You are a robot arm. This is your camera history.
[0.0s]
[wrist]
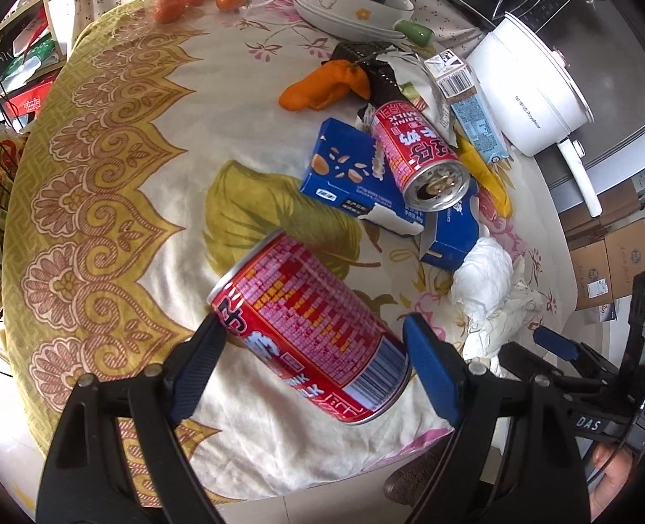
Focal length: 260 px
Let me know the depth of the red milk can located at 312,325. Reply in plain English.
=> Around 4.0 in.
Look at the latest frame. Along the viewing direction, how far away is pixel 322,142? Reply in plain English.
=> Roughly 6.1 in.
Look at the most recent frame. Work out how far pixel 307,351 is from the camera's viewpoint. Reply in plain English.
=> 3.9 in or so.
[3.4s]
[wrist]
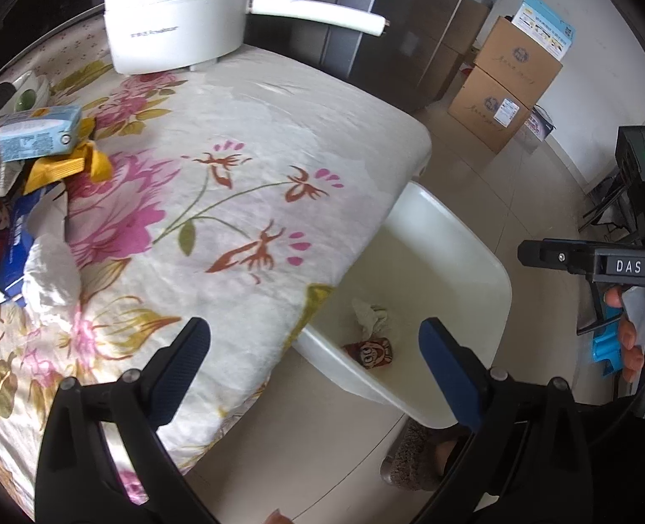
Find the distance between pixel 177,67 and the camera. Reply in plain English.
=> Somewhere near 8.7 in.
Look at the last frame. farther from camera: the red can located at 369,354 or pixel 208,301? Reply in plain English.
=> Farther: the red can located at 369,354
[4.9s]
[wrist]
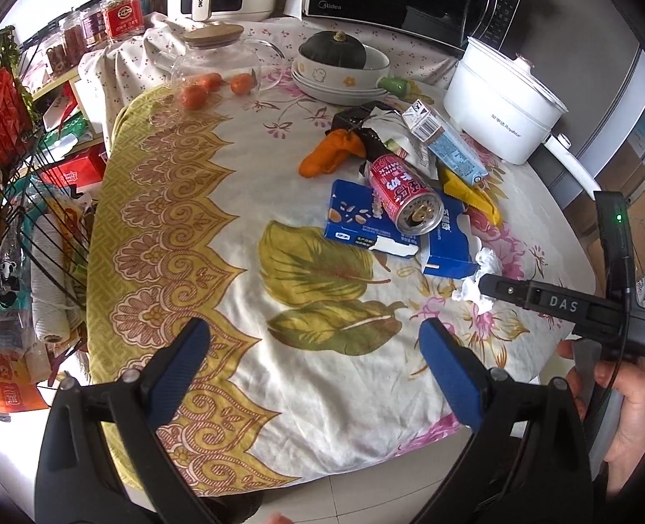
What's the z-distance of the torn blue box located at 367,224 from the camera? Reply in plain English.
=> Approximately 9.0 in.
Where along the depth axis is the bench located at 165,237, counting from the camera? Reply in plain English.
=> It's 8.4 in away.
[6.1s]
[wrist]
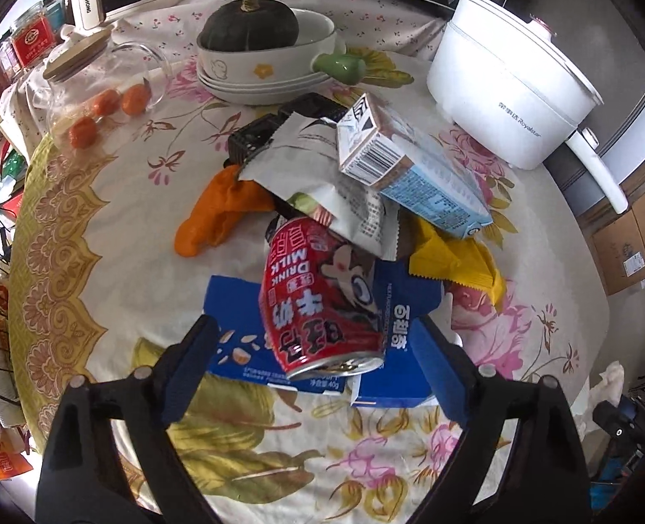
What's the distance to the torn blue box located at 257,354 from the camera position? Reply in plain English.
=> The camera is 5.3 in from the torn blue box located at 257,354.
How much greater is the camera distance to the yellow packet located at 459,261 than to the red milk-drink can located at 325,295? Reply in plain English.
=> Depth difference is 1.8 in.
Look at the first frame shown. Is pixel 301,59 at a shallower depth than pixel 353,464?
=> no
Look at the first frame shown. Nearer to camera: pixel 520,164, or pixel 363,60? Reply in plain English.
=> Closer: pixel 363,60
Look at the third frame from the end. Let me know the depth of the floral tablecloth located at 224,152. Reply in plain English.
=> Close to 7.4 in.
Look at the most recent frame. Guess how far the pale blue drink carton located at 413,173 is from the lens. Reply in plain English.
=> Roughly 4.9 in from the viewpoint.
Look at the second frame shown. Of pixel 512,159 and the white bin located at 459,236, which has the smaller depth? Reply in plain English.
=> the white bin located at 459,236
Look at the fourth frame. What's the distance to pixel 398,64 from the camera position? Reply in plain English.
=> About 12.0 in from the camera.
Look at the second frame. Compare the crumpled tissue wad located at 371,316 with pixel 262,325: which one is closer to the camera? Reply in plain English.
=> Pixel 262,325 is closest.
